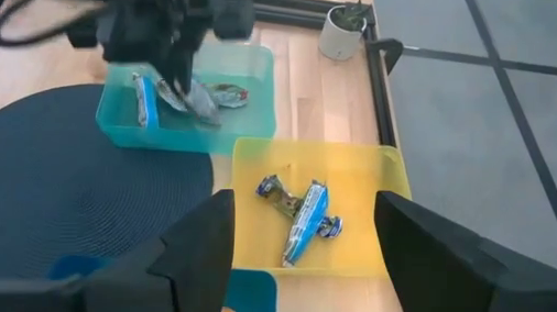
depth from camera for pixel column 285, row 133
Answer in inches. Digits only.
23.9
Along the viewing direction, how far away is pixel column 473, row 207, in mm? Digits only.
1617
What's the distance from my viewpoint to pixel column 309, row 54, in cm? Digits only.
71.2
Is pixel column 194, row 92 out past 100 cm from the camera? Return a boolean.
false
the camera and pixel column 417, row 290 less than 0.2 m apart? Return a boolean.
true
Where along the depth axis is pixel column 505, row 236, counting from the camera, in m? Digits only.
1.569
